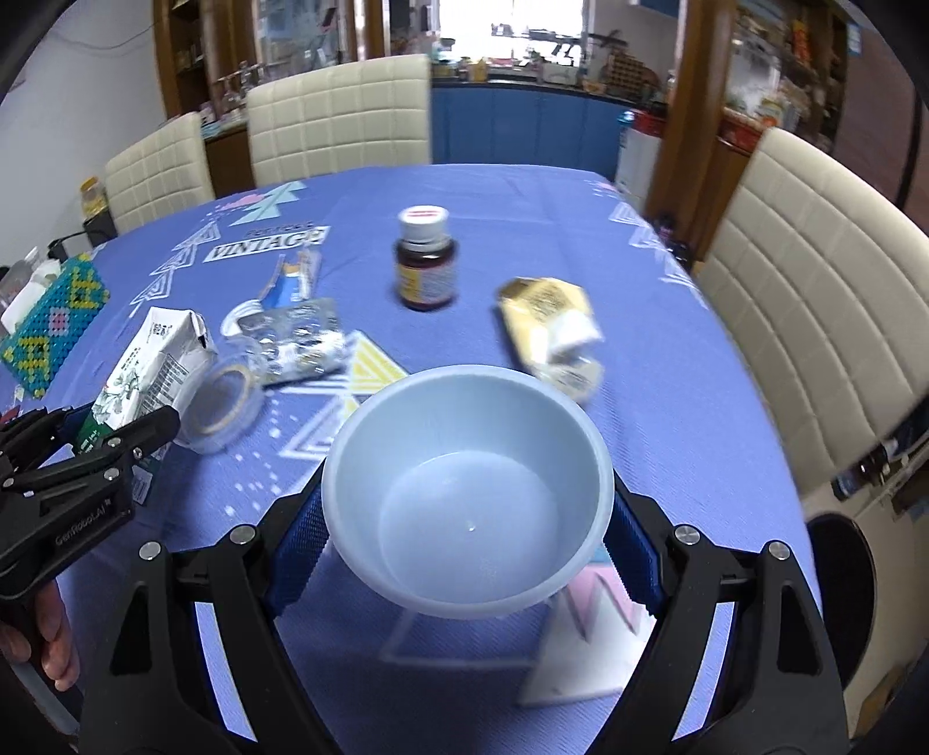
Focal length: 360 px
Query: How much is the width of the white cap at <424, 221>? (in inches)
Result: 1.2 in
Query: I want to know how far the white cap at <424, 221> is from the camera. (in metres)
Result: 0.213 m
